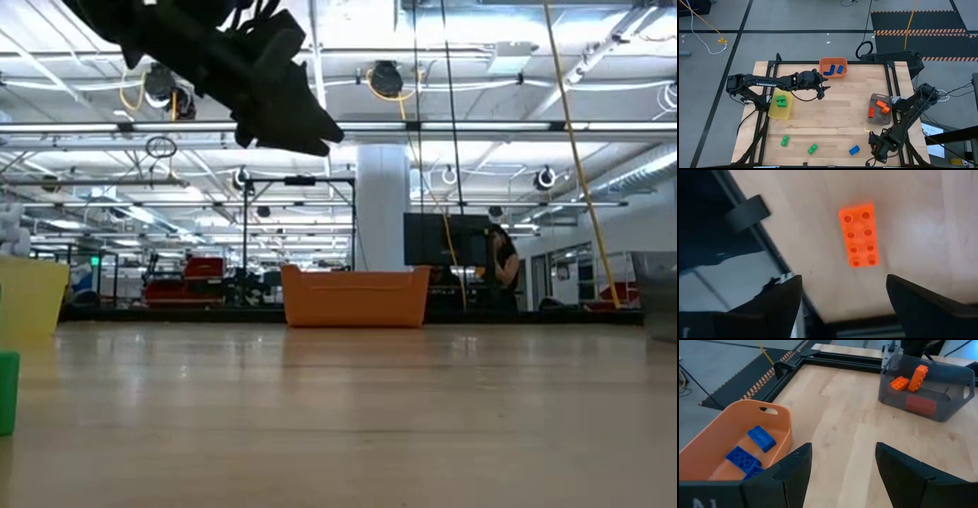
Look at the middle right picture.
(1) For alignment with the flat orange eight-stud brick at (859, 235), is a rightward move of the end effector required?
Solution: Yes
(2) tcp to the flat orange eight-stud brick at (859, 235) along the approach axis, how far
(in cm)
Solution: 5.0
